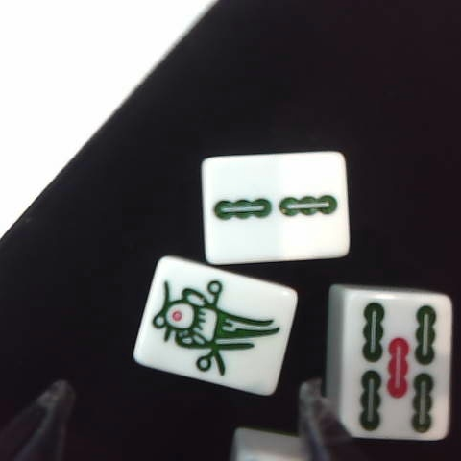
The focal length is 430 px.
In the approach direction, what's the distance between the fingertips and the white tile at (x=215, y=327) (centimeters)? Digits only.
3.5

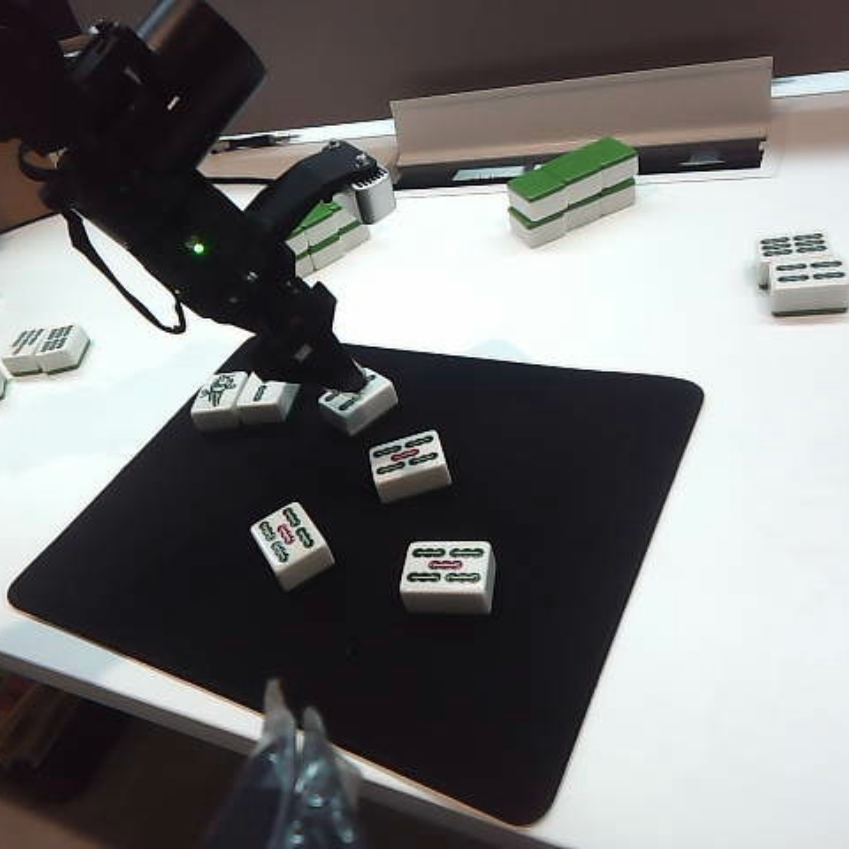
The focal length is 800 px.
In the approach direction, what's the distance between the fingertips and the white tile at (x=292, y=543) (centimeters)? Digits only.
28.2

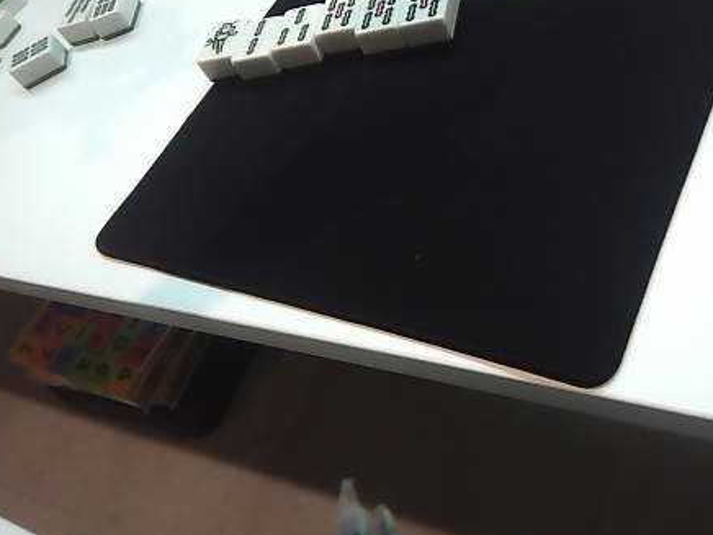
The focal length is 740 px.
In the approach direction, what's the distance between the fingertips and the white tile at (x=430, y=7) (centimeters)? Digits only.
42.5

